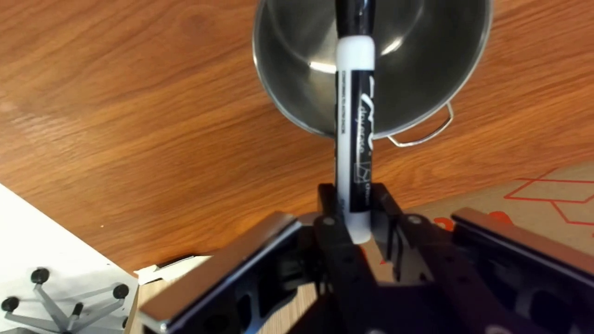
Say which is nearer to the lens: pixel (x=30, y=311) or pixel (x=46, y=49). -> Pixel (x=46, y=49).
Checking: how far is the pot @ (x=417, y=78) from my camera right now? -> 17.7 cm.
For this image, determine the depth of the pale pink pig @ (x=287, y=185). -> Pale pink pig not visible.
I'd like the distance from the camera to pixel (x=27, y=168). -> 26.3 cm.
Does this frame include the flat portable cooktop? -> No.
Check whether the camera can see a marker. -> Yes.
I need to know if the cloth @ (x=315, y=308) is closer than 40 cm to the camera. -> Can't see any cloth.
